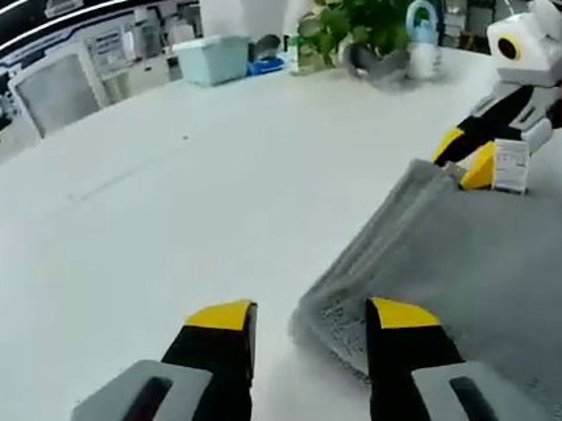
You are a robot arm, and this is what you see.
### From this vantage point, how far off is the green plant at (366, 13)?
~50.8 centimeters.

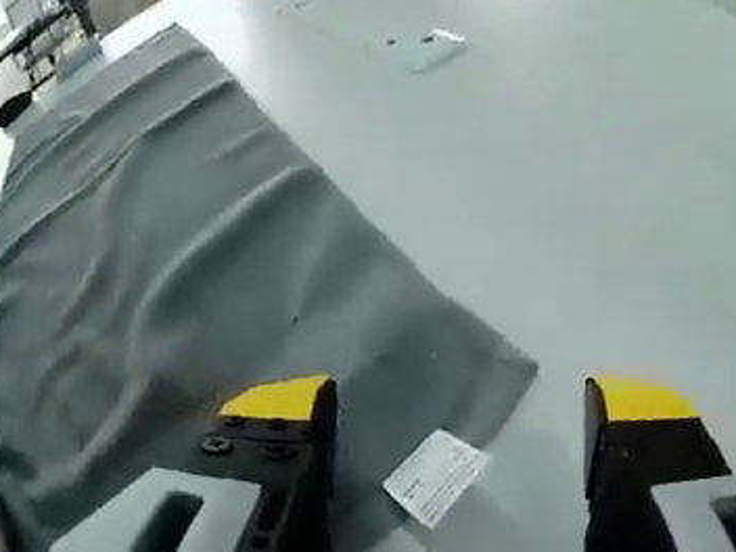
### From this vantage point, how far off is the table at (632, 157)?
~20.9 centimeters.

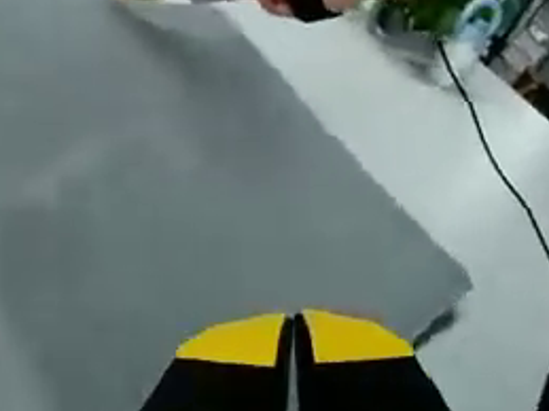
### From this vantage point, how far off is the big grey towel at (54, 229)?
~17.5 centimeters.

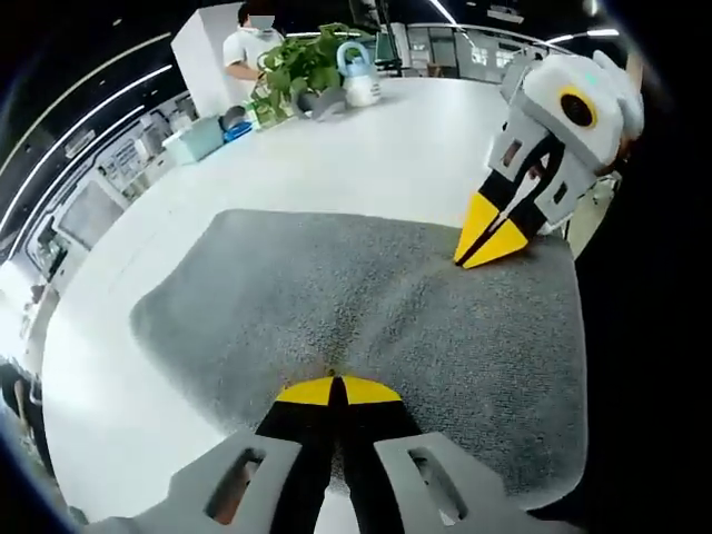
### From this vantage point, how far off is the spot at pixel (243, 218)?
~23.6 centimeters.

